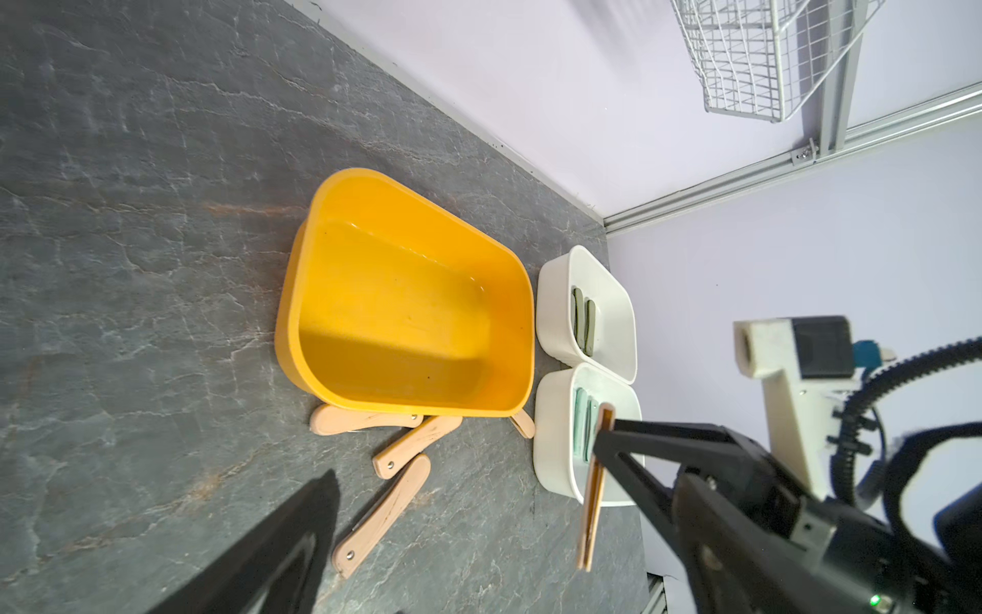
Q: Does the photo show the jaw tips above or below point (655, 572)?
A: above
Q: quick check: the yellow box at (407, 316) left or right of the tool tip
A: left
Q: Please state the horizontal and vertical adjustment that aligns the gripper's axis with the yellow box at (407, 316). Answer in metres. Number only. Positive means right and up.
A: -0.09, -0.08
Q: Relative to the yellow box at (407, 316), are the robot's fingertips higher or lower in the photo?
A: lower
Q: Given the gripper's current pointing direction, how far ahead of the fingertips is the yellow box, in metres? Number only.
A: 0.23
